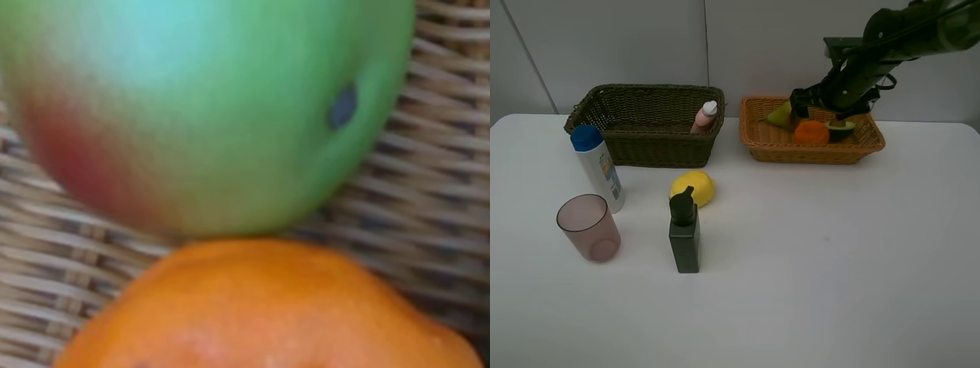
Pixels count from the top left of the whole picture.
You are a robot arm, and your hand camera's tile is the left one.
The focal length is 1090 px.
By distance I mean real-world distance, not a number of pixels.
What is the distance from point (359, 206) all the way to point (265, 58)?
2.67 inches

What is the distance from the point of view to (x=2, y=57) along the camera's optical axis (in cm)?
16.2

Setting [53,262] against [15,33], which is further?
[53,262]

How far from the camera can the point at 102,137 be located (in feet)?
0.50

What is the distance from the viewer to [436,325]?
0.16 meters

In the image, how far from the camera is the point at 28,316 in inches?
8.06

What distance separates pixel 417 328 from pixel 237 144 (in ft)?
0.12

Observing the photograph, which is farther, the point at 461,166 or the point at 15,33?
the point at 461,166

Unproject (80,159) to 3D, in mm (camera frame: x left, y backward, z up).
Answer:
(24, -159, 4)

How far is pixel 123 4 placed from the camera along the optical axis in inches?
5.72

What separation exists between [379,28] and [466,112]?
0.06 metres

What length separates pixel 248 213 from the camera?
16.6 centimetres

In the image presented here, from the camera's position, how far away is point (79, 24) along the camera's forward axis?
148 mm

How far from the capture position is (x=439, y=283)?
0.21m

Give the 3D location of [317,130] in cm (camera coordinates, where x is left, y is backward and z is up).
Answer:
(-1.0, -15.9, 0.8)

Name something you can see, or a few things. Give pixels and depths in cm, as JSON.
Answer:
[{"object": "green-red pear", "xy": [173, 17], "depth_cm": 14.4}]
